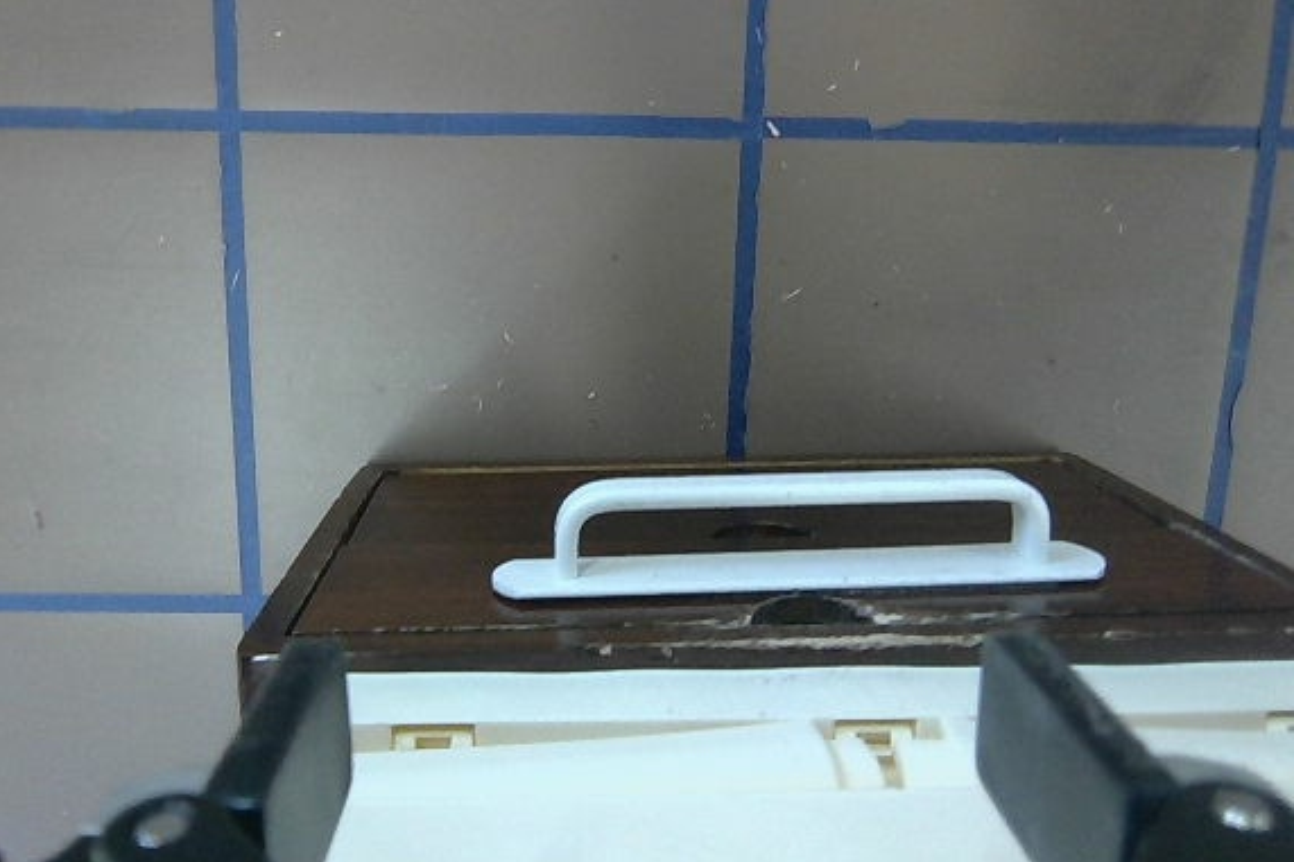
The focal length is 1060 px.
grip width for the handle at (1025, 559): 38 millimeters
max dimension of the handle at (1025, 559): 164 millimeters
